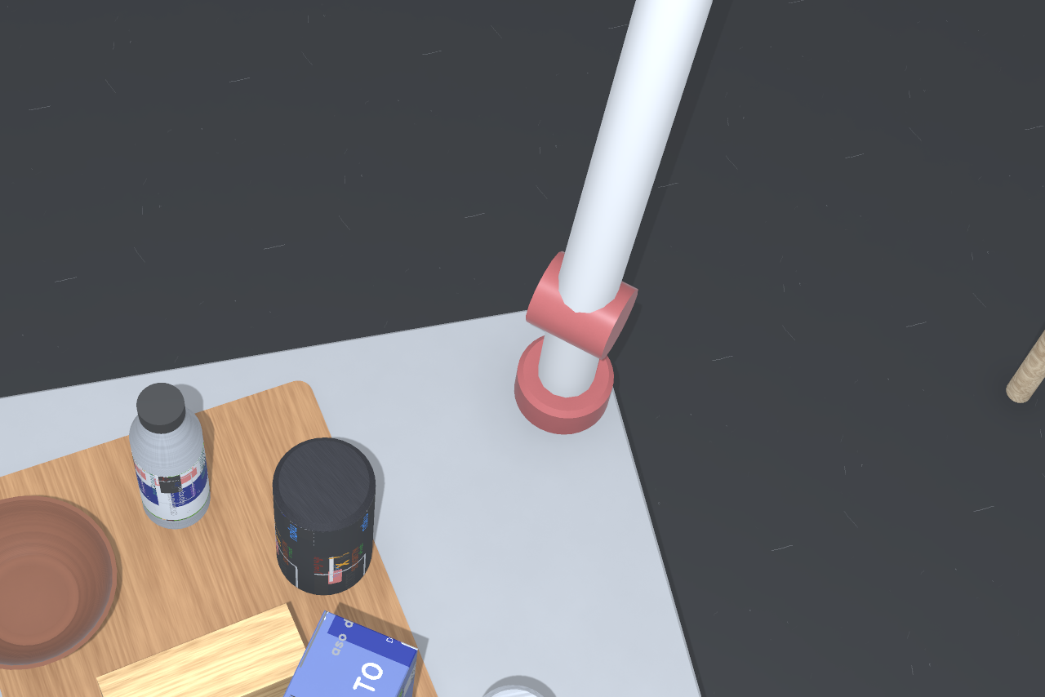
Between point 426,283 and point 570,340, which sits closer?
point 570,340

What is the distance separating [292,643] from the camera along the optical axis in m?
1.29

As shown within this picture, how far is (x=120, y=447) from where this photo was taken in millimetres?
1397

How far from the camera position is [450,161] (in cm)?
225.0

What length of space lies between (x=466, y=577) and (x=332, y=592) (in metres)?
0.09

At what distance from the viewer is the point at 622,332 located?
2.17 meters

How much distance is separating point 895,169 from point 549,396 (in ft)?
3.32

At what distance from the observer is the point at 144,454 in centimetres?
127.6

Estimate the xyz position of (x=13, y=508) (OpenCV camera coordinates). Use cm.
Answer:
(-34.3, 10.8, 133.3)

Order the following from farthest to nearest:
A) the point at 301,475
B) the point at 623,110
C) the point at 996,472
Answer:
the point at 996,472 > the point at 301,475 > the point at 623,110

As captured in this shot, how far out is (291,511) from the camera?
125.5 cm

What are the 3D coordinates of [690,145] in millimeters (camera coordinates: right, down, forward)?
(194, -235, 2289)

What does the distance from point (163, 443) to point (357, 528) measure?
0.14 m

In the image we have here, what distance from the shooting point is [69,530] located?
134.1cm

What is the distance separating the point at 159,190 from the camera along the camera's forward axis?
7.213 ft

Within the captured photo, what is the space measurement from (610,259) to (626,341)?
90.5cm

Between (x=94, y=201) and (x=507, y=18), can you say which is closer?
(x=94, y=201)
